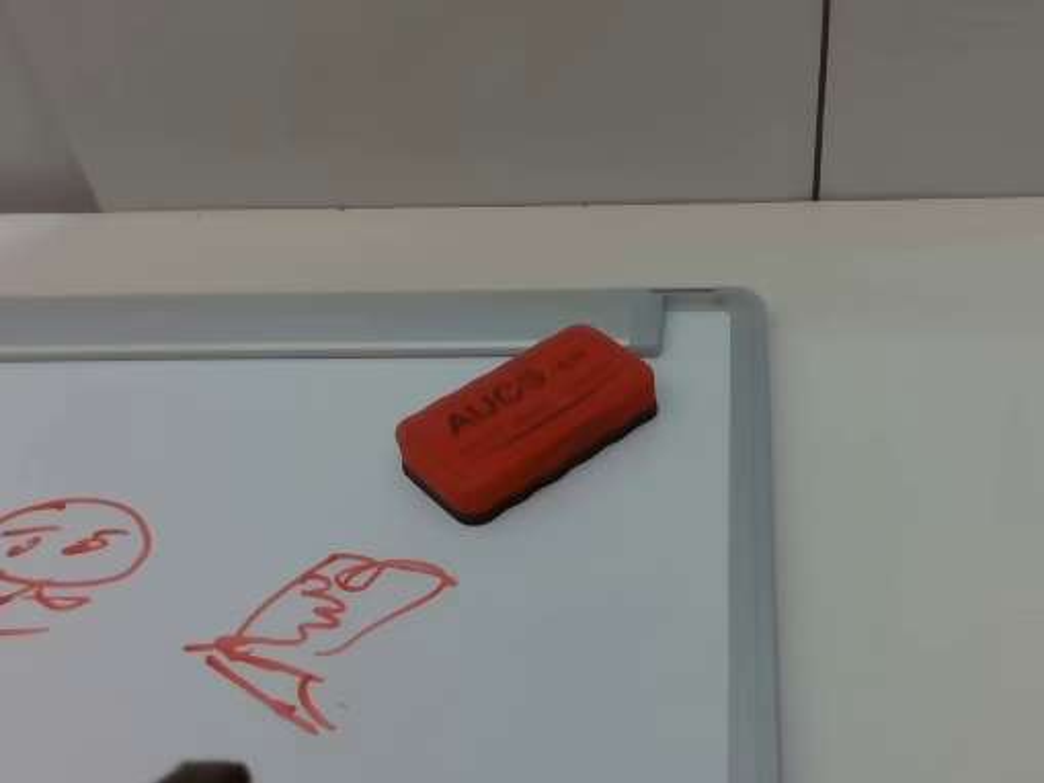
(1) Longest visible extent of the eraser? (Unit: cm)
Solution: Approx. 11.3 centimeters
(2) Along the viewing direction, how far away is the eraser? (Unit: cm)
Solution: Approx. 52.2 centimeters
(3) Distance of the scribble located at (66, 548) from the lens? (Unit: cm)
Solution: Approx. 52.2 centimeters
